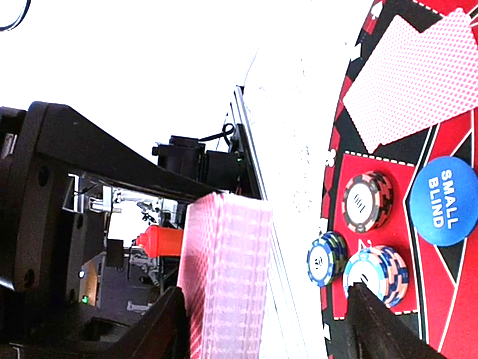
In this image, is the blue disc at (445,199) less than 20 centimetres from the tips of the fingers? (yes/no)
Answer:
Yes.
